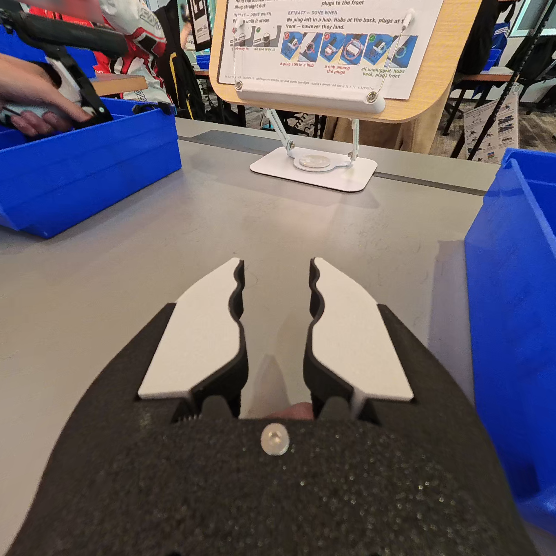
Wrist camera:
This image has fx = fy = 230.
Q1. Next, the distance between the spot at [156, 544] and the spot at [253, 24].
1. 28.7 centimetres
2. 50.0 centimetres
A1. 2

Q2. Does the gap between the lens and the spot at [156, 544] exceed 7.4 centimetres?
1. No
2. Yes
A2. 1

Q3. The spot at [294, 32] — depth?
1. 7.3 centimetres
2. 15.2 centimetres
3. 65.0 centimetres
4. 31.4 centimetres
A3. 4

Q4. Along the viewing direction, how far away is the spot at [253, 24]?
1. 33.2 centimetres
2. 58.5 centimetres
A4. 1

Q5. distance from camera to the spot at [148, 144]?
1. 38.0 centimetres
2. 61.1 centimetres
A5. 1

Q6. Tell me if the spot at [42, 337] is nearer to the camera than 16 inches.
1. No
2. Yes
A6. 2

